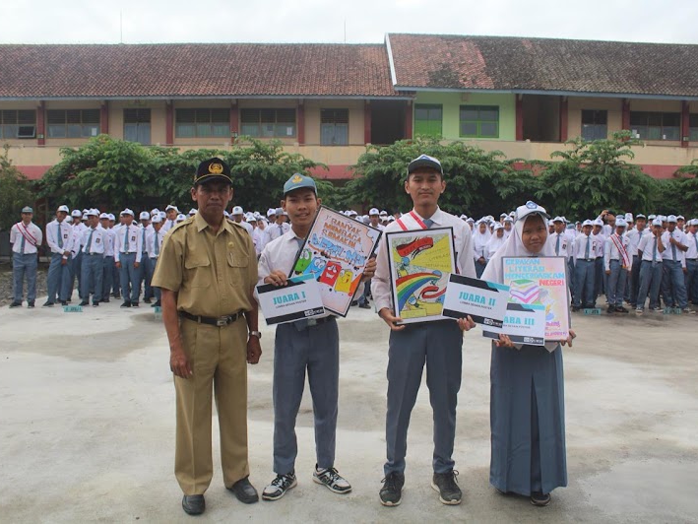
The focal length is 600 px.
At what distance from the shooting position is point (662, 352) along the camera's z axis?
8.38 meters

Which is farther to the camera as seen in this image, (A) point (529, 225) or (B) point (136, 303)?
(B) point (136, 303)

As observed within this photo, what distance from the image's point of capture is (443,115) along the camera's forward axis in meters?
26.4

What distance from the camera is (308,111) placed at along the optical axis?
26351 millimetres

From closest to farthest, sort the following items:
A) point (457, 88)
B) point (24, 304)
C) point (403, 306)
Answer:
point (403, 306) → point (24, 304) → point (457, 88)

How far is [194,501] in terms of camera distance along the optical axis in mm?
3603

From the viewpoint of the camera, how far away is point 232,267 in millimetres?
3792

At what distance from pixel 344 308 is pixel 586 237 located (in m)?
10.3

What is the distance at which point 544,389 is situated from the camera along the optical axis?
3.73m

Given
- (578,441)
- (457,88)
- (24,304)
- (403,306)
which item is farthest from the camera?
(457,88)

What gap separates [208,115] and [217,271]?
964 inches

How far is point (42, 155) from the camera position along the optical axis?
2414cm

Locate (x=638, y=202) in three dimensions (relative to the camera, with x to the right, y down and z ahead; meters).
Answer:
(9.84, -2.02, 19.99)

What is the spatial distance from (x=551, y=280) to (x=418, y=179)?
3.46ft

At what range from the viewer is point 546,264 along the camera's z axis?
12.3 feet

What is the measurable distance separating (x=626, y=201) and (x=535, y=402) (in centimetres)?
1841

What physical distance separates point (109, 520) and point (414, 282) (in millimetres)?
2306

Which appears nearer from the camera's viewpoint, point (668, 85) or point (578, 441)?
point (578, 441)

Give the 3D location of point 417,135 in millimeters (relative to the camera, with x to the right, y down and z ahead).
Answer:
(2588, -4744, 22269)

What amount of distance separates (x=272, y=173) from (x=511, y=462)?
1746 cm

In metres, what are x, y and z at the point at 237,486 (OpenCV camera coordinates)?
(-0.71, 1.43, 3.83)

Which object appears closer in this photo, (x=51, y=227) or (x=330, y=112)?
(x=51, y=227)

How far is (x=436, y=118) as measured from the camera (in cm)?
2647
